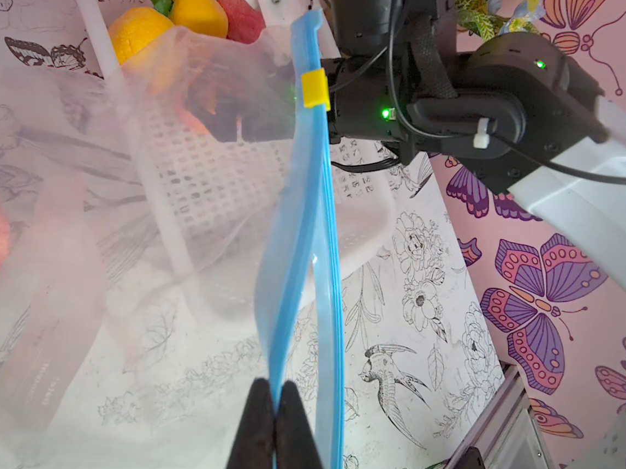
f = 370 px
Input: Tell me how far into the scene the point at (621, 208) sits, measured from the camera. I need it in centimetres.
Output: 20.9 centimeters
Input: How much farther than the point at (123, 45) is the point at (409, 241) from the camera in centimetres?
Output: 32.3 centimeters
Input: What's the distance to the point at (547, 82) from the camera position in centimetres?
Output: 19.4 centimeters
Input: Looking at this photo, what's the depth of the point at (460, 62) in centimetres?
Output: 22.3 centimeters
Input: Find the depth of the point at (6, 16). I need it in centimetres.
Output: 28.0 centimeters
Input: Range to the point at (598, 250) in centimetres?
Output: 22.7 centimeters
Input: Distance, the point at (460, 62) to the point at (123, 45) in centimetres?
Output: 26.5 centimeters
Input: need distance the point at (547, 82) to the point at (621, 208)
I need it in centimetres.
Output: 7.4 centimeters
